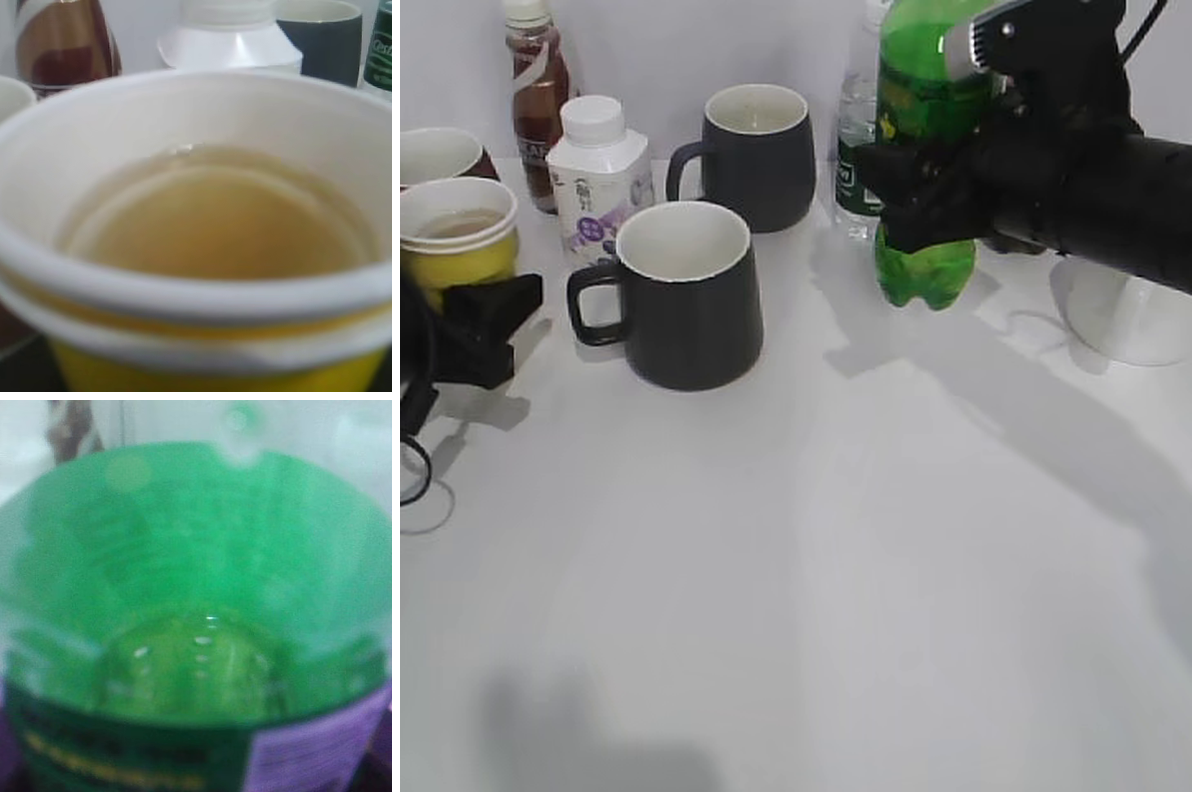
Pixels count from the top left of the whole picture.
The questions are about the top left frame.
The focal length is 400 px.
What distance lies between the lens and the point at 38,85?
0.213 metres

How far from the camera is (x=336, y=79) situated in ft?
0.842

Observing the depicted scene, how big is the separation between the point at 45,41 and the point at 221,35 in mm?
103

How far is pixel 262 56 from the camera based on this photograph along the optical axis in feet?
0.493

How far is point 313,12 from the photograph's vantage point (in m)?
0.279

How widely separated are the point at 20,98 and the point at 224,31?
0.266 feet

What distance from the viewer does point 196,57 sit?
150 millimetres

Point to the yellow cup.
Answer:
[211, 327]

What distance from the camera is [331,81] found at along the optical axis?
25.5cm

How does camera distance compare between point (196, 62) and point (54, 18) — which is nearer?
point (196, 62)

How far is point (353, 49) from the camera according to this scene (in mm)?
255

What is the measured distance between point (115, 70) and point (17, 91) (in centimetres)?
7.7

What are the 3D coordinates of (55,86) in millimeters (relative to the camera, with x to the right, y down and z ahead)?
(-74, -57, 211)

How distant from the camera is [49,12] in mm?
199

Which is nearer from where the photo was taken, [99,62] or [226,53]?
[226,53]

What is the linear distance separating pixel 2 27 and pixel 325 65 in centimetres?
21.1

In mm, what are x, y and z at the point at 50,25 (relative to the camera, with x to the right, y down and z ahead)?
(-73, -86, 201)
